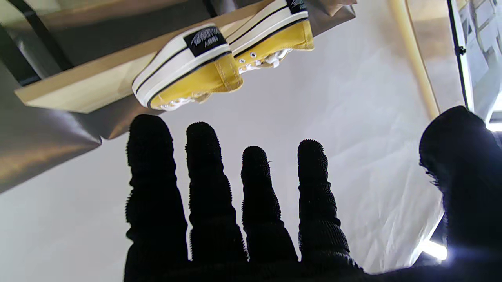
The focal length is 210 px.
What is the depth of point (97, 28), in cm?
37.7
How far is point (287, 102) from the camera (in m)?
0.557
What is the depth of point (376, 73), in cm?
72.2
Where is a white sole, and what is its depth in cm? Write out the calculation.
Location: (182, 57)
Opposite edges: (165, 45), (185, 76)
Span in pixels = sqrt((185 - 165)**2 + (76 - 45)**2) = 37 px
Actual span ~ 3.8 cm
Depth = focal length * actual span / span in pixels = 210 * 3.8 / 37 = 21.6 cm
